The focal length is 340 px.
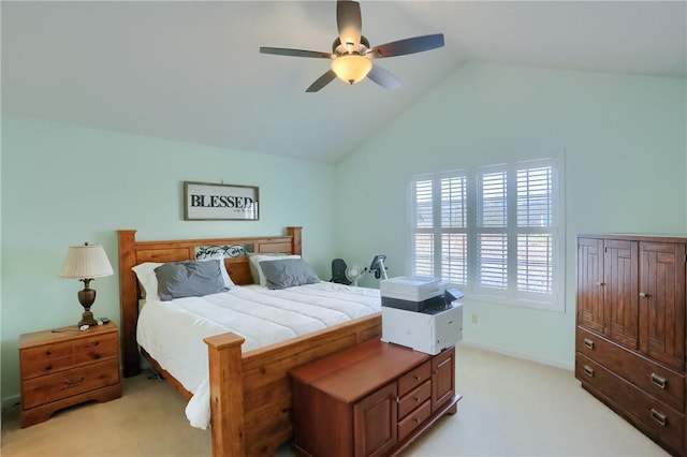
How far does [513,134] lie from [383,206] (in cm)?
184

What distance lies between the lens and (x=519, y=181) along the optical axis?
361cm

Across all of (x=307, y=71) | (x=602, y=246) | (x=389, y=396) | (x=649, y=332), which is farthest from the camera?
(x=307, y=71)

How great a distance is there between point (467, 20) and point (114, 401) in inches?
168

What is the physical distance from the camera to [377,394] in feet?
6.07

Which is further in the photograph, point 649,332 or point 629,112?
point 629,112

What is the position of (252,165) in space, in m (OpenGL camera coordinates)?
(-1.18, 0.81, -4.36)

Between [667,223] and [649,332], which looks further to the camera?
[667,223]

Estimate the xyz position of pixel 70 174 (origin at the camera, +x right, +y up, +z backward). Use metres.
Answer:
(-2.47, 0.49, -3.04)

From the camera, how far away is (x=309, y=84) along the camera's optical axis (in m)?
3.45

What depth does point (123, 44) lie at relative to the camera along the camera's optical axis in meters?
2.46

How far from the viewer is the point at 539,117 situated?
3439mm

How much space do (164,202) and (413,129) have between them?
3122mm

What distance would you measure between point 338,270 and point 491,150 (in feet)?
8.40

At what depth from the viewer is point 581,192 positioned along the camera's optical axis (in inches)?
126

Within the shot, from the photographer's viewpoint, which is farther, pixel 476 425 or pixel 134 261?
pixel 134 261

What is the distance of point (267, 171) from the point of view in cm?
453

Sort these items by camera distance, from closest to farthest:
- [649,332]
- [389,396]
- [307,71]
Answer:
[389,396]
[649,332]
[307,71]

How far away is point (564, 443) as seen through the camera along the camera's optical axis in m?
2.20

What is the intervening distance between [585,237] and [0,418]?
15.7 ft

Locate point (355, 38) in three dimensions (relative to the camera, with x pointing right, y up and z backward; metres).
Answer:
(0.08, 1.17, -2.06)

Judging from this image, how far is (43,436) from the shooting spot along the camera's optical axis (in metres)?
2.33

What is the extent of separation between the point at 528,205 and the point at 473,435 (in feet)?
7.66
